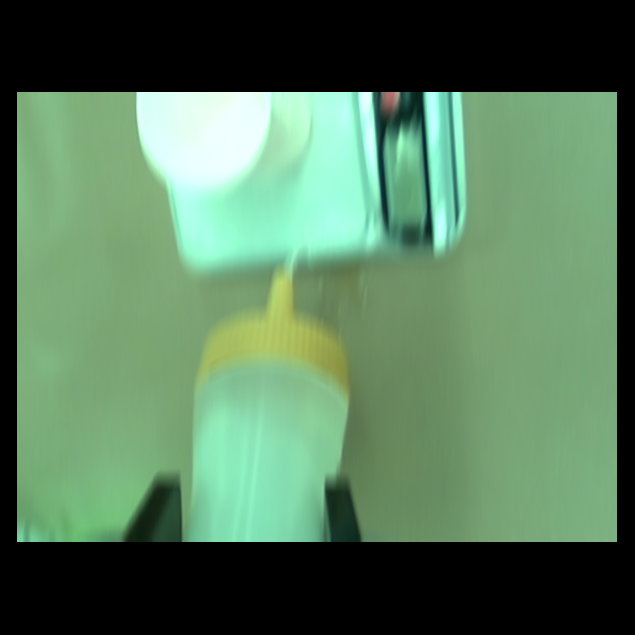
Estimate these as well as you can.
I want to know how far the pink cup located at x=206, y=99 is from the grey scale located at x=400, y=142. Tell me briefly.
Straight line: 120 mm.
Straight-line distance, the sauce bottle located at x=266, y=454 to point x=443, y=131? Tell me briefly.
~243 mm
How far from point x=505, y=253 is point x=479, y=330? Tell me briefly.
I get 54 mm.
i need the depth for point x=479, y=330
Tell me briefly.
About 368 mm.
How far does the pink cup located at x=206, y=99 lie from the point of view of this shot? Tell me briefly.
Somewhere near 286 mm.
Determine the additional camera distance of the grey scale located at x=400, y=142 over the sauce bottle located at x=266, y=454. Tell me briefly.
That's about 173 mm.
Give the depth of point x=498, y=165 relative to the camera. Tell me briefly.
Roughly 339 mm.
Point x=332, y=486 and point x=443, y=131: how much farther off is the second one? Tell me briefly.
Looks like 173 mm.
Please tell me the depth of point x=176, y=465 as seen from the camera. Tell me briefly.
Somewhere near 495 mm.
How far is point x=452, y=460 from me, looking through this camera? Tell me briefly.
398 mm from the camera.
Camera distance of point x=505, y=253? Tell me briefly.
Its depth is about 350 mm.
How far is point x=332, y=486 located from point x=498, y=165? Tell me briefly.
My estimate is 256 mm.
